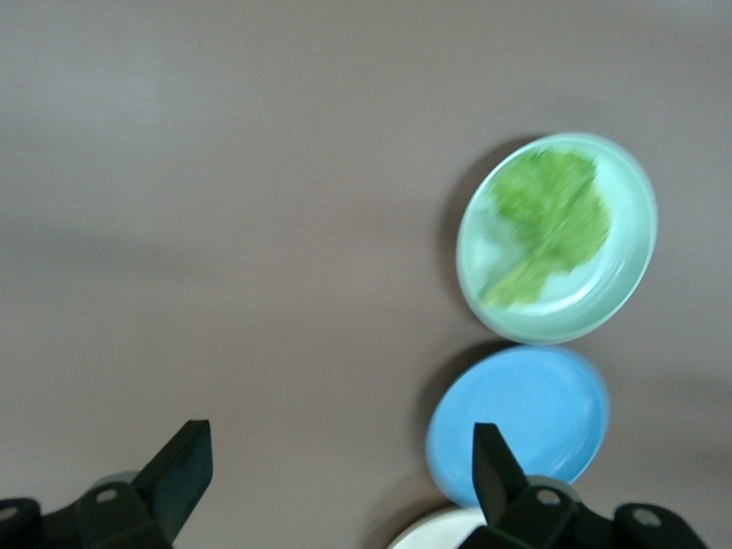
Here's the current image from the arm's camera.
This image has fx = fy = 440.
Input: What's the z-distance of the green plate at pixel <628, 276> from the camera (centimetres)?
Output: 44.4
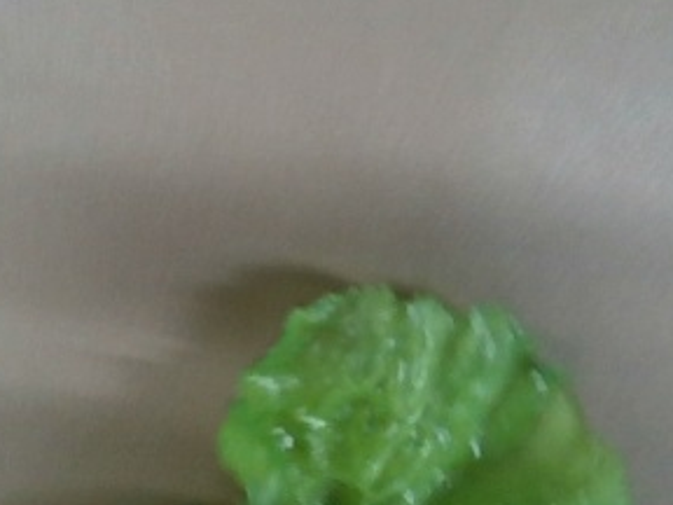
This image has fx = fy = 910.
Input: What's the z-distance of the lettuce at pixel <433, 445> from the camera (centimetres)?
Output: 18.2
